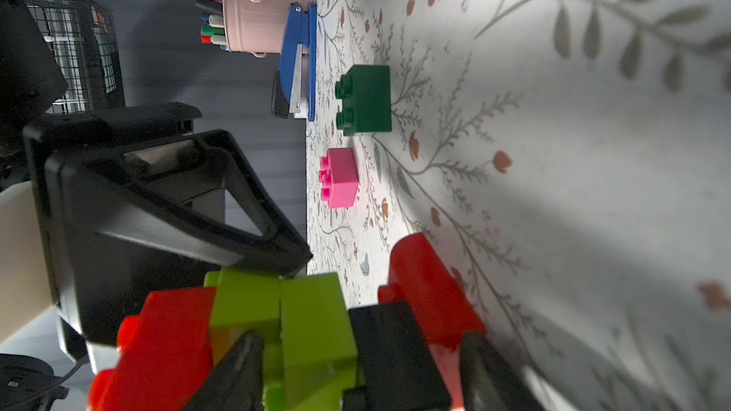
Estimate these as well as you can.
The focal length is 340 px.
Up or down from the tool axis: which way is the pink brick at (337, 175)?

down

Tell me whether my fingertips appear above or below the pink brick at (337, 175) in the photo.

below

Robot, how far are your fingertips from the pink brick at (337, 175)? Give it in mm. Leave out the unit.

155

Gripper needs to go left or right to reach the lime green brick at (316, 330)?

left

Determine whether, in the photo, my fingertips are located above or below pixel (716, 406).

above

